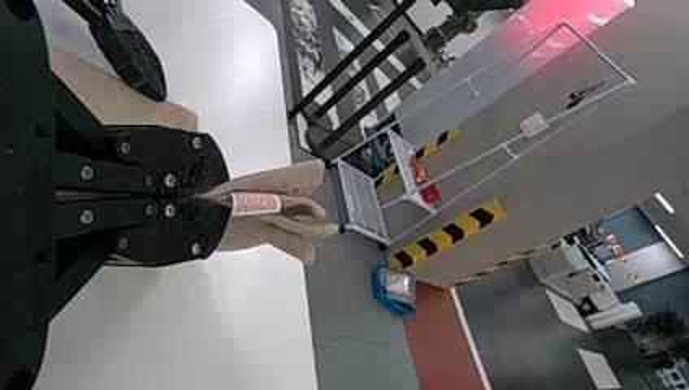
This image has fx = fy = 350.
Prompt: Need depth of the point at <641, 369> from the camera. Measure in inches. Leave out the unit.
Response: 353.5

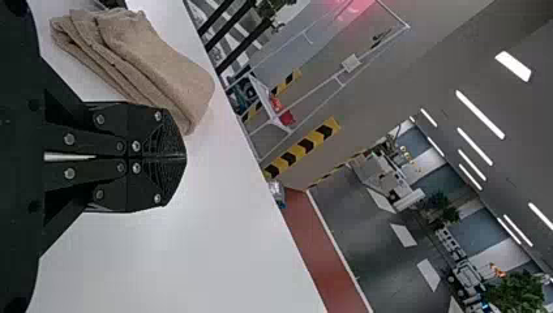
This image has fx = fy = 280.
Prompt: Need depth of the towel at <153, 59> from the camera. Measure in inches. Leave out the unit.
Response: 17.1

